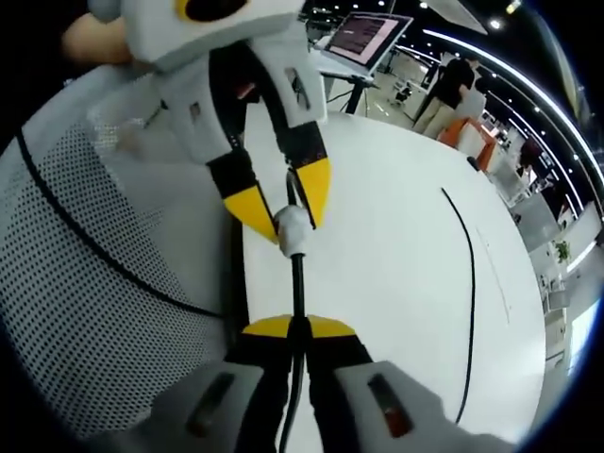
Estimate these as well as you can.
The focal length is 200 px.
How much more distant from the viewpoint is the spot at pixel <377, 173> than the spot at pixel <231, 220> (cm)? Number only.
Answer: 13.0
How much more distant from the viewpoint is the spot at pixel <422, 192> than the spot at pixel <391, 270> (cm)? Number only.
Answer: 13.2
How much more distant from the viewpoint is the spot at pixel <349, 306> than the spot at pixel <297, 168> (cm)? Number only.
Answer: 11.2
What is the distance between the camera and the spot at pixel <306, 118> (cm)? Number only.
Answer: 9.4
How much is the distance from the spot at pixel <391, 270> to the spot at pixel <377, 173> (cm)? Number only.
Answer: 21.7
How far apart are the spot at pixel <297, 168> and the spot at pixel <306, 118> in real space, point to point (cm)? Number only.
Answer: 2.9
